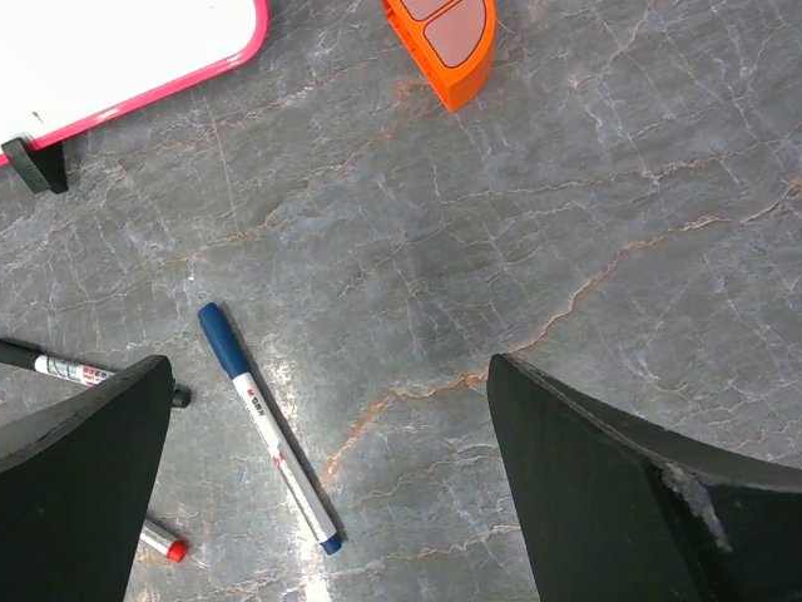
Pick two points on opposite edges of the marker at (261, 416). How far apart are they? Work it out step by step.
Actual size ~ 14.2 cm
Edge pixels: (204, 306), (333, 552)
Apparent size = sqrt((333 - 204)**2 + (552 - 306)**2) = 278 px
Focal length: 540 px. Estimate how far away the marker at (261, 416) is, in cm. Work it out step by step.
Depth = focal length * actual size / apparent size = 540 * 14.2 / 278 = 27.6 cm
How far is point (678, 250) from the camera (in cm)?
24.0
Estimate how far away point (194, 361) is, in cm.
30.1
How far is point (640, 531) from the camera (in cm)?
7.5
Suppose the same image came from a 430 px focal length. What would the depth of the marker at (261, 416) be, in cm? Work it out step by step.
Depth = focal length * actual size / apparent size = 430 * 14.2 / 278 = 22.0 cm
